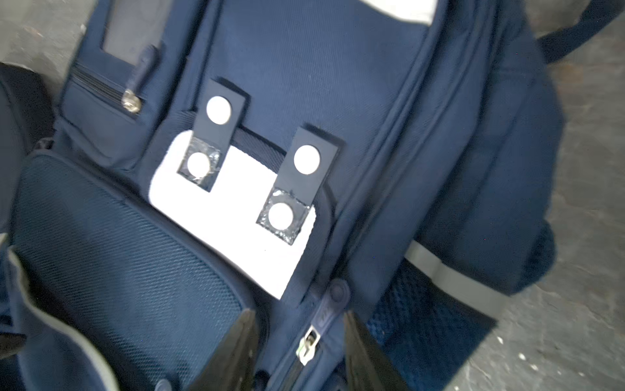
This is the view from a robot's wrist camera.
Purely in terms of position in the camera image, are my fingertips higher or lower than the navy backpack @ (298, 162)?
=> In the camera image, the fingertips appear lower than the navy backpack @ (298, 162).
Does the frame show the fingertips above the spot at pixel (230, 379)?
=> Yes.
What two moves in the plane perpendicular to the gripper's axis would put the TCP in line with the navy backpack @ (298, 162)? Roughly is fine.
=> To face the navy backpack head-on, the hand should translate 0.00 m to the left and 0.05 m up.
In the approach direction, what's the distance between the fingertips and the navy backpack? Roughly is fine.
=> The forward distance from the fingertips along the gripper's pointing direction to the navy backpack is 0.05 m.
